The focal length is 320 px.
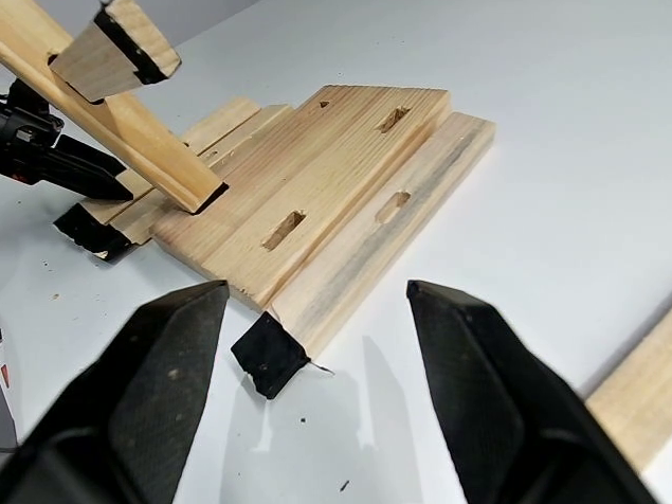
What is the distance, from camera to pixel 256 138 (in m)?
0.309

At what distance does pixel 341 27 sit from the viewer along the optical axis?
52.6cm

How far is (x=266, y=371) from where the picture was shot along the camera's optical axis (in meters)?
0.152

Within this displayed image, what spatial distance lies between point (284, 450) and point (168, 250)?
0.173 metres

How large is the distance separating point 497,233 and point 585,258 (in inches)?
1.74

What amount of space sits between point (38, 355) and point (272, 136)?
24.5 cm

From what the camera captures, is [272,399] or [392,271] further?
[392,271]

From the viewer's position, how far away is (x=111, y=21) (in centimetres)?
10.6

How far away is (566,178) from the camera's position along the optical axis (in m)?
0.210

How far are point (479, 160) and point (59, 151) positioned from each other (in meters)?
0.337

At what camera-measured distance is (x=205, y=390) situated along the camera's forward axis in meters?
0.084

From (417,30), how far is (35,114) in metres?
0.429

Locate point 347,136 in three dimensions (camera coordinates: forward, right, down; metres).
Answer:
(0.261, 0.009, -0.092)

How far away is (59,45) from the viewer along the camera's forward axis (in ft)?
0.560

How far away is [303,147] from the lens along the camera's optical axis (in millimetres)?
268

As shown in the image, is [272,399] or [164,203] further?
[164,203]

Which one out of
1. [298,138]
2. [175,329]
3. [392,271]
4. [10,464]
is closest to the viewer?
[10,464]

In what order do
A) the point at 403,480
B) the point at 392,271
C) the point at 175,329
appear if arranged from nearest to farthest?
the point at 175,329
the point at 403,480
the point at 392,271

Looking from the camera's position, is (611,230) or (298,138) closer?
(611,230)

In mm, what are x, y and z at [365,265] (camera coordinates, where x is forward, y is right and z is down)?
(180, 17, 8)

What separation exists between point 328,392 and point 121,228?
221mm

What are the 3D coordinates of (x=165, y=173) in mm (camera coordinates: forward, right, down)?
(219, -115, -53)

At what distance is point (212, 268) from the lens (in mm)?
202
